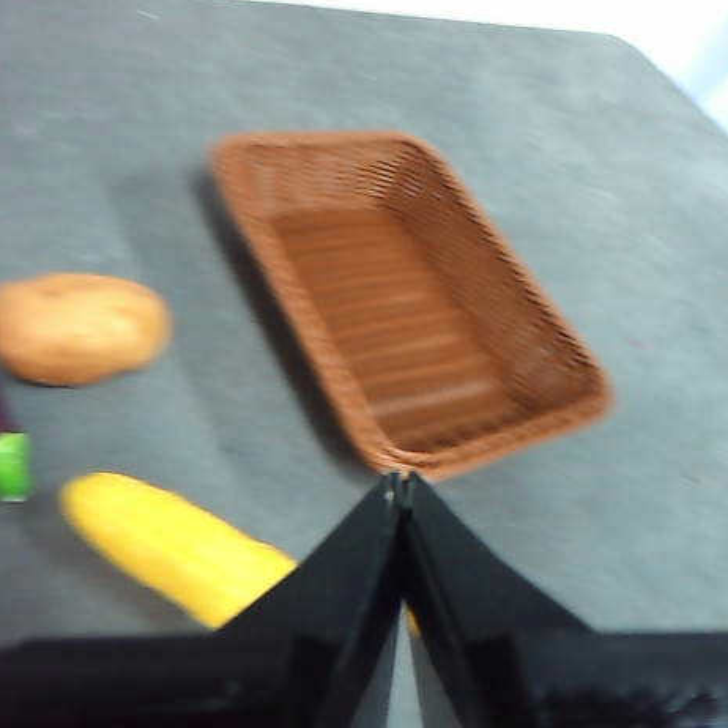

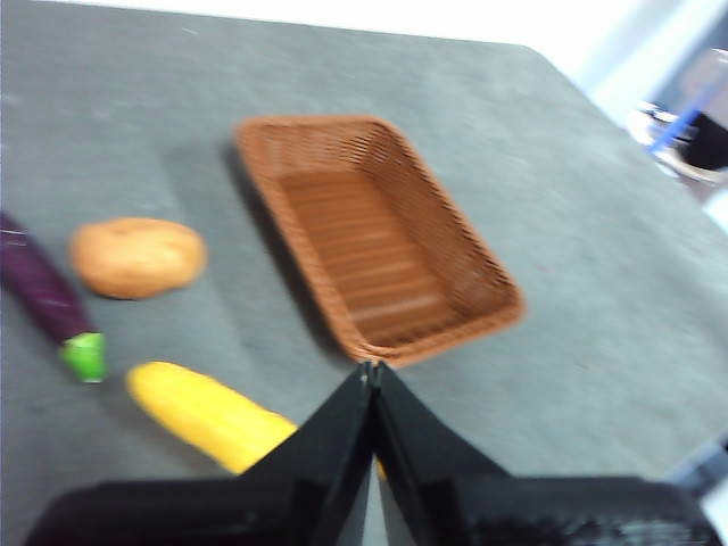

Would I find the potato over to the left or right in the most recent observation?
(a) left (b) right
(a) left
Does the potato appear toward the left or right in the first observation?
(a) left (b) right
(a) left
